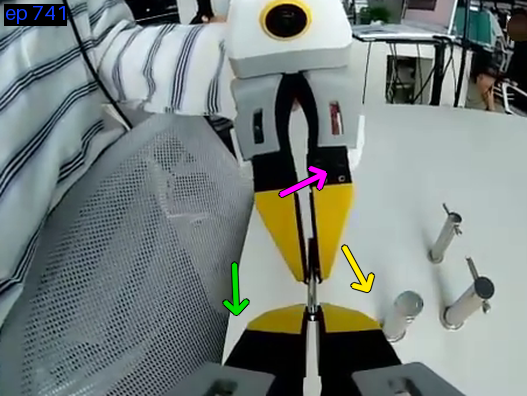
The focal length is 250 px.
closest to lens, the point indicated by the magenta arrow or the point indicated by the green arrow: The point indicated by the magenta arrow.
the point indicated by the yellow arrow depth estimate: 203 millimeters.
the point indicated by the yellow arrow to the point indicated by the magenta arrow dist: 143 millimeters.
